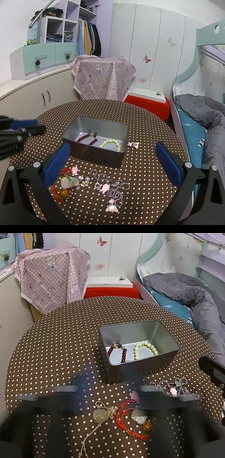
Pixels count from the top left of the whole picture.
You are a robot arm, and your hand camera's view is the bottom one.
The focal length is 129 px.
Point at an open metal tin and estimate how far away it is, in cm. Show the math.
Position in the image: (129, 325)
Opposite edges: (134, 321), (143, 376)
Apparent size = sqrt((143 - 134)^2 + (376 - 321)^2) = 56 px
Physical size: about 11.2 cm
Distance from the camera = focal length * physical size / apparent size = 129 * 11.2 / 56 = 25.8 cm
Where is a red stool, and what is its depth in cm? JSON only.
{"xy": [109, 292], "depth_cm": 143.4}
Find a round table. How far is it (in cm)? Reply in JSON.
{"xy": [57, 349], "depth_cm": 28.0}
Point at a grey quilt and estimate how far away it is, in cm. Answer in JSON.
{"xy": [201, 303], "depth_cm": 85.8}
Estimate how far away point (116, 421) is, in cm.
17.3
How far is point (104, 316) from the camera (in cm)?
38.5
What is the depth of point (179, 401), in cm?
19.8
